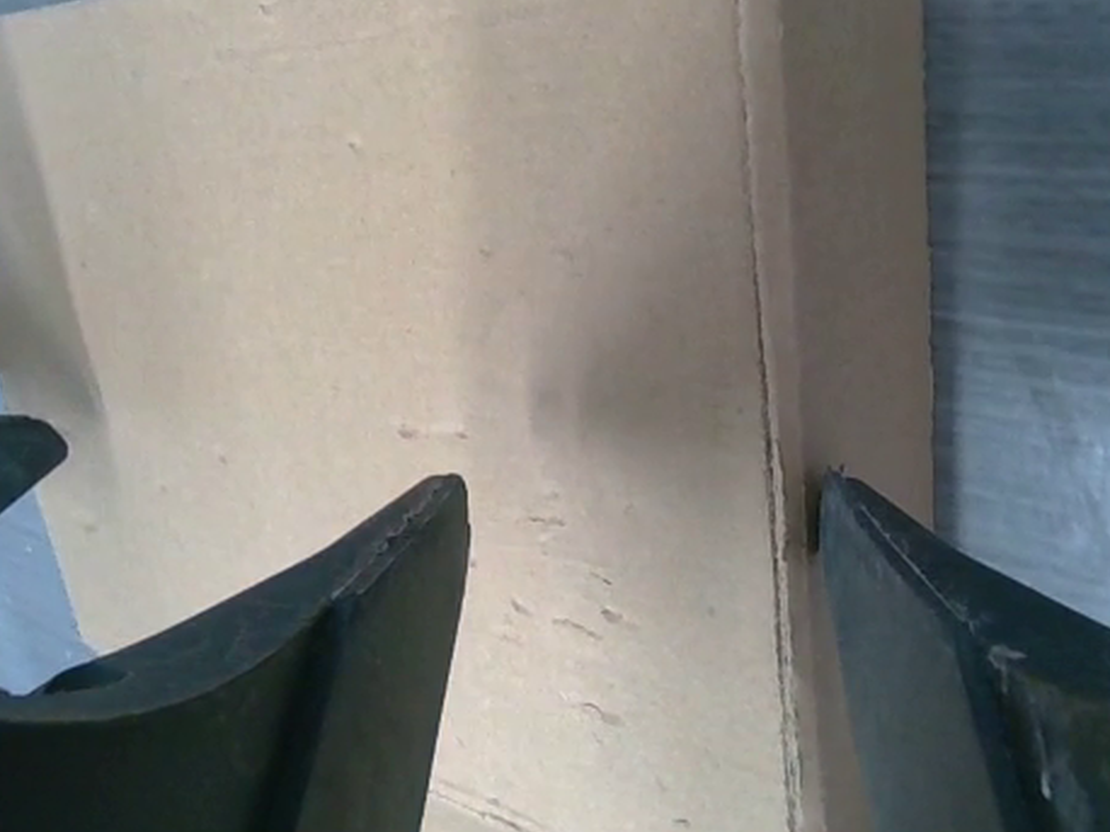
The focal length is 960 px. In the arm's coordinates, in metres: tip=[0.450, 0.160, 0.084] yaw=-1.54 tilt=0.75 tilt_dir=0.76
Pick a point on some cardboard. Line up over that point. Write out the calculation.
Cardboard: at (524, 195)
Where the gripper would land: (653, 475)
Gap right in the picture: about -0.024 m
Gap up in the picture: about 0.044 m
Picture right, in the arm's axes = (cos(yaw), sin(yaw)) = (cos(-1.54), sin(-1.54)) = (0.031, -1.000)
Picture up, in the arm's axes = (-sin(yaw), cos(yaw)) = (1.000, 0.031)
Move = gap right * picture right + gap up * picture up = -0.024 * (0.031, -1.000) + 0.044 * (1.000, 0.031) = (0.043, 0.025) m
Target = tip + move = (0.450, 0.160) + (0.043, 0.025) = (0.493, 0.185) m
Length of the move = sqrt(0.043^2 + 0.025^2) = 0.050 m
Lined up already (within 0.02 m)? 0.050 >= 0.02, so no
